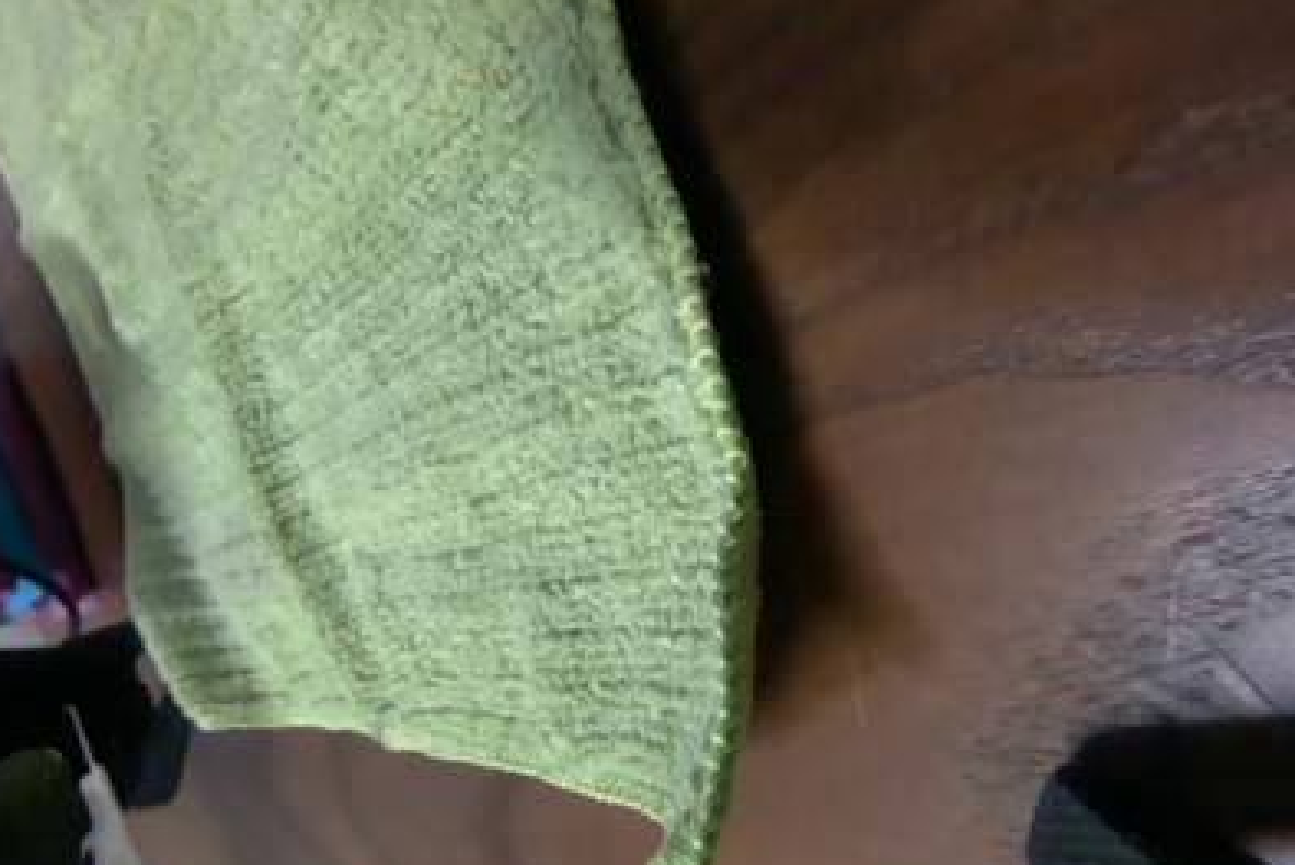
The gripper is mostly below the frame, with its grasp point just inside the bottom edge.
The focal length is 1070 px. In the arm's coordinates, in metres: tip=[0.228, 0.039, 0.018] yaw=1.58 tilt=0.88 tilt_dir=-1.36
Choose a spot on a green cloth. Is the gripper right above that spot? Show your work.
Green cloth: pixel (281, 60)
Spot straight below the gripper: (775, 677)
Offset right in the image ≈ -0.107 m
Offset up in the image ≈ 0.041 m
Image right, in the arm's axes = (cos(yaw), sin(yaw)) = (cos(1.58), sin(1.58)) = (-0.009, 1.000)
Image up, in the arm's axes = (-sin(yaw), cos(yaw)) = (-1.000, -0.009)
Move = offset right · image right + offset up · image up = -0.107 · (-0.009, 1.000) + 0.041 · (-1.000, -0.009) = (-0.040, -0.107) m
Target = tip + move = (0.228, 0.039) + (-0.040, -0.107) = (0.188, -0.068) m
Length of the move = √((-0.040)² + (-0.107)²) = 0.114 m
Lined up (within 0.02 m)? 0.114 ≥ 0.02, so no
